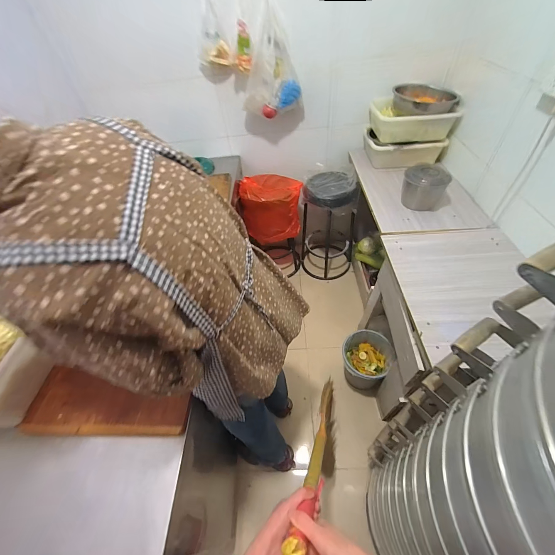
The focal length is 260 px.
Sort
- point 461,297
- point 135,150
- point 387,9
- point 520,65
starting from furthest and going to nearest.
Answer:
point 387,9, point 520,65, point 461,297, point 135,150

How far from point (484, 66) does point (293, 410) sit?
6.051 ft

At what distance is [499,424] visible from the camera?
37.8cm

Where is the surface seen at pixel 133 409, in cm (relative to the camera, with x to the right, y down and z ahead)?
(-36.9, 34.0, 67.7)

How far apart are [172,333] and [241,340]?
0.695 ft

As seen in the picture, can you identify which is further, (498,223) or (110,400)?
(498,223)

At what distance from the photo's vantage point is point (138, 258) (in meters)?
0.358

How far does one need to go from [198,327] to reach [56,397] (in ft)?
1.911

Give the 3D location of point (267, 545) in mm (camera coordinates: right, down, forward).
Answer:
(-17, 453, 446)

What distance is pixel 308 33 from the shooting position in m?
1.288

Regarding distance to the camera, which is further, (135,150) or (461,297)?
(461,297)

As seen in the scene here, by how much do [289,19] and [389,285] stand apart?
1330 millimetres

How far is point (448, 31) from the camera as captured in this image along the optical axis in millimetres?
1174

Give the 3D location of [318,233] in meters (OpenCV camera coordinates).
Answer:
(0.334, -0.354, 2.128)

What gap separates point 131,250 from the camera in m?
0.352

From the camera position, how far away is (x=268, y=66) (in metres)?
1.310

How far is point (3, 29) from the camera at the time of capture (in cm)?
123.3

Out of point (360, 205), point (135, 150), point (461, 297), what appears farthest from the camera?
point (360, 205)

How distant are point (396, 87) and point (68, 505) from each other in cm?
209.4

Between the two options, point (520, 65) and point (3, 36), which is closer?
point (520, 65)

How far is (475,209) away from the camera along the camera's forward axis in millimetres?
1206

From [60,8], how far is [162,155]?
1991mm

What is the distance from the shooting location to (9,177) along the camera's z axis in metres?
0.301
